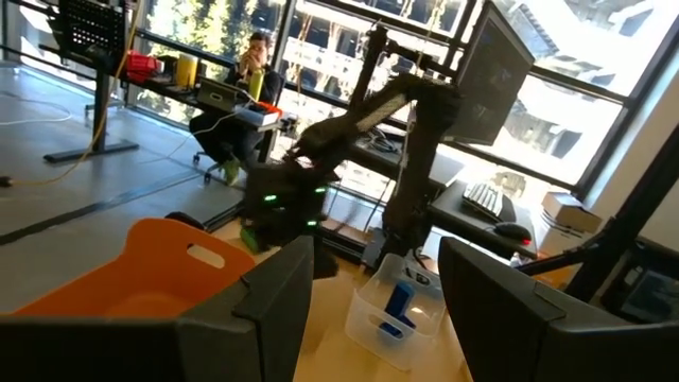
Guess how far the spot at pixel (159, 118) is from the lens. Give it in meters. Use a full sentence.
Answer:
The distance between the lens and the spot at pixel (159, 118) is 3.974m.
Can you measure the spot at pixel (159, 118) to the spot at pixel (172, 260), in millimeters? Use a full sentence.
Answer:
The spot at pixel (159, 118) and the spot at pixel (172, 260) are 4070mm apart.
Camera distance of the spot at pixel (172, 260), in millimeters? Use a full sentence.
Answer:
Along the camera's viewing axis, the spot at pixel (172, 260) is 501mm out.
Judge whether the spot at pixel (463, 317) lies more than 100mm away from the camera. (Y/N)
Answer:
N
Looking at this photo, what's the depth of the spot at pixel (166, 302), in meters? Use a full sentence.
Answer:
In this image, the depth of the spot at pixel (166, 302) is roughly 0.509m.
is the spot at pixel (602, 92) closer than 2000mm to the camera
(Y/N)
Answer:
N
